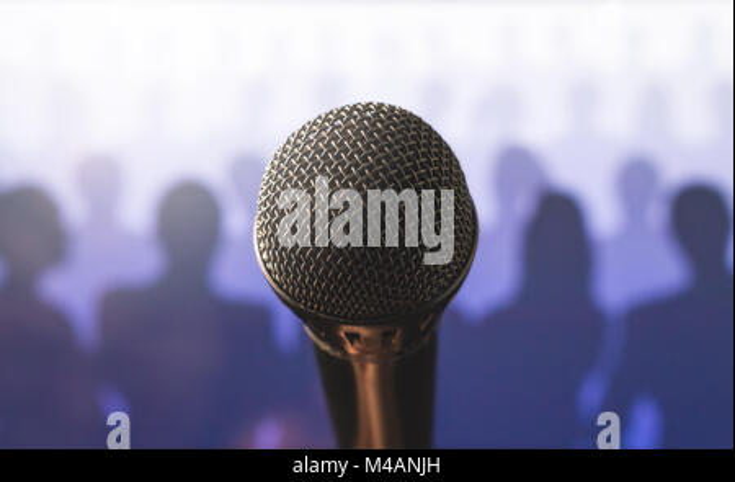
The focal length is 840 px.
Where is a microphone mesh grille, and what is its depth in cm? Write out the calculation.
Pixel: (363, 169)
Edges: (351, 321), (374, 103)
Size in pixels = √((374 - 351)² + (321 - 103)²) = 219 px
Actual size ≈ 5.0 cm
Distance from the camera = focal length · actual size / size in pixels = 840 · 5.0 / 219 = 19.2 cm
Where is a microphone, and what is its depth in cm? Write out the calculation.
Pixel: (368, 260)
Edges: (355, 107), (384, 446)
Size in pixels = √((384 - 355)² + (446 - 107)²) = 340 px
Actual size ≈ 7.8 cm
Distance from the camera = focal length · actual size / size in pixels = 840 · 7.8 / 340 = 19.3 cm
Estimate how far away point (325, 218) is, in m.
0.19
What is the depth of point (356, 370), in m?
0.21
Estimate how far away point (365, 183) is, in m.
0.19
